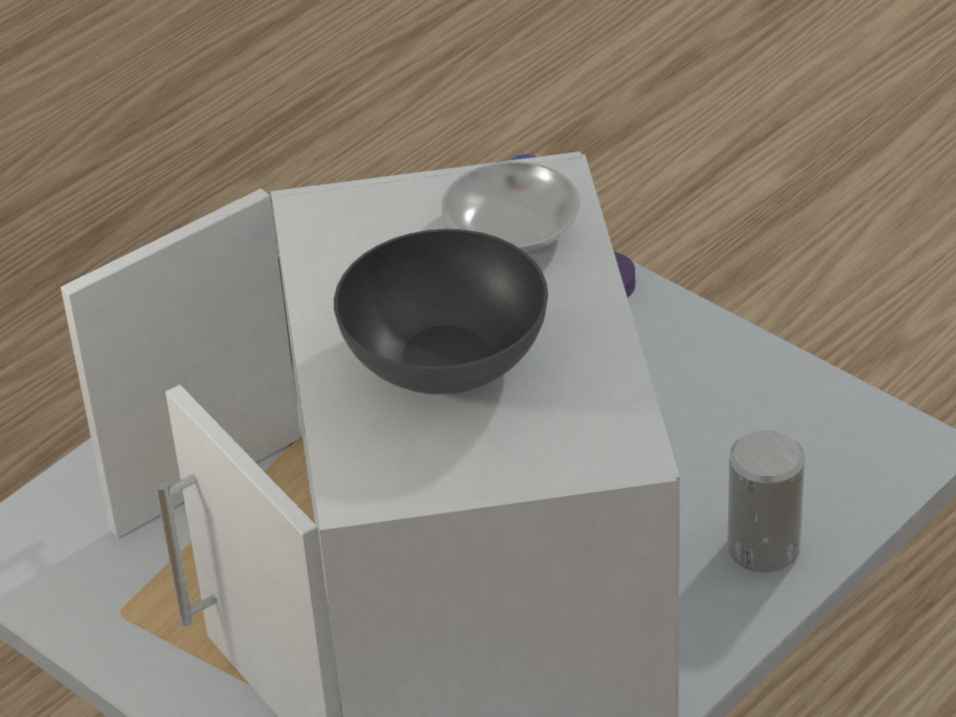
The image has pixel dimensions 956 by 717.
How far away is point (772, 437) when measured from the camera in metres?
2.320

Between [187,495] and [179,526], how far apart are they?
242 millimetres

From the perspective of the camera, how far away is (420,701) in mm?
2160

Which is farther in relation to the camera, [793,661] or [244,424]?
[793,661]

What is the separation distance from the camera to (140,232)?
3.728 m

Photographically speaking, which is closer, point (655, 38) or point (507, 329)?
point (507, 329)

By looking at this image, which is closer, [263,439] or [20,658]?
[263,439]

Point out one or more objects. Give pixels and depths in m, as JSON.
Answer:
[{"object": "can", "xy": [765, 501], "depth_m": 2.300}]

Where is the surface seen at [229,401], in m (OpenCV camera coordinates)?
(-0.230, 0.040, 2.432)

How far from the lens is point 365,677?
2130mm

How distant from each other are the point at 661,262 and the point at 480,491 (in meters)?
1.627

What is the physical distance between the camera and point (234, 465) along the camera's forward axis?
2074 mm

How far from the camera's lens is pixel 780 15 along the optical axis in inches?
159.47

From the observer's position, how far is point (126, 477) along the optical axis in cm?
239.9

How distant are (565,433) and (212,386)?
454 millimetres

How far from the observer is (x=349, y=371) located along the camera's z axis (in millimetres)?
2145

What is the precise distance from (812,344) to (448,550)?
1522mm

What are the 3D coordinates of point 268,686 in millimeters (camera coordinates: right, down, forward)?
(-180, 281, 2251)
